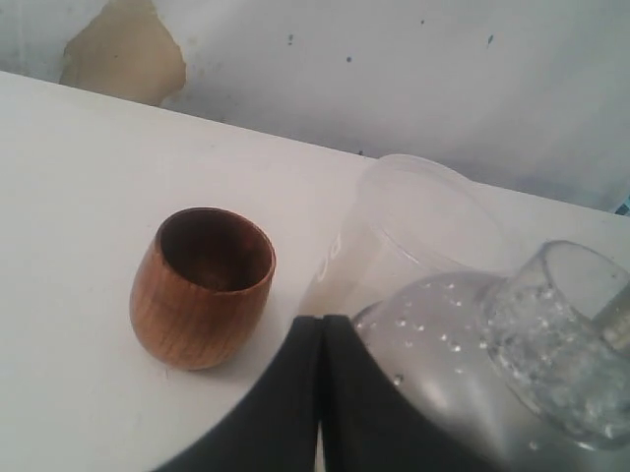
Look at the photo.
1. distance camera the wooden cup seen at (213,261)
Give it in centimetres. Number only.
30.1
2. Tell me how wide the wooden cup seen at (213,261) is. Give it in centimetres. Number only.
7.0
